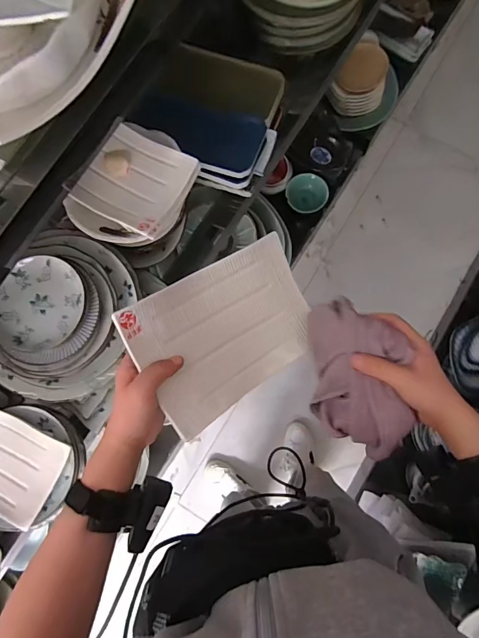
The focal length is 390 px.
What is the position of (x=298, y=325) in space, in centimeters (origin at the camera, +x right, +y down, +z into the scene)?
(7.1, 0.9, 47.1)

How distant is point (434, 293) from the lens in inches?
58.25

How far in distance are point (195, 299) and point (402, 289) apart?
127.2 centimetres

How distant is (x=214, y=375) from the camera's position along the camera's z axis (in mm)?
424

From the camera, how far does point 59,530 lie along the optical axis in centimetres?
34.0

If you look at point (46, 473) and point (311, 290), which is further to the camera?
point (311, 290)

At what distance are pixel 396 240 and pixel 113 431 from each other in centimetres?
141.2

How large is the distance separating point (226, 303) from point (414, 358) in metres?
0.207

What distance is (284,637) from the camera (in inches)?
8.82

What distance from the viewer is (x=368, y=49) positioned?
1.408 metres

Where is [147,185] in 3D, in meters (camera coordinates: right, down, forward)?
(-0.142, -0.206, 0.620)

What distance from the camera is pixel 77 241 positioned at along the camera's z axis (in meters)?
0.668

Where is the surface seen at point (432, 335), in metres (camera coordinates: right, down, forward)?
(0.675, 0.059, 1.353)

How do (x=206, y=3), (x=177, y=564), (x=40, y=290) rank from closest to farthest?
(x=177, y=564), (x=40, y=290), (x=206, y=3)

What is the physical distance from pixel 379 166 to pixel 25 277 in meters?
1.400

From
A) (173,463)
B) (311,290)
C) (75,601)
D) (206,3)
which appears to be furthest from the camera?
(311,290)

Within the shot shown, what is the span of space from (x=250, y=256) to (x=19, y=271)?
1.292 ft

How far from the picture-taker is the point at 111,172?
2.063 ft

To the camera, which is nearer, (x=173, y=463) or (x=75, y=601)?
(x=75, y=601)

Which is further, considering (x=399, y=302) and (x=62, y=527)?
(x=399, y=302)

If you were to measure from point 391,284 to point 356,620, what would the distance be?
4.577ft

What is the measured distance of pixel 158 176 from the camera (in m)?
0.624

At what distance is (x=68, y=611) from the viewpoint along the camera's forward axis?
1.044ft
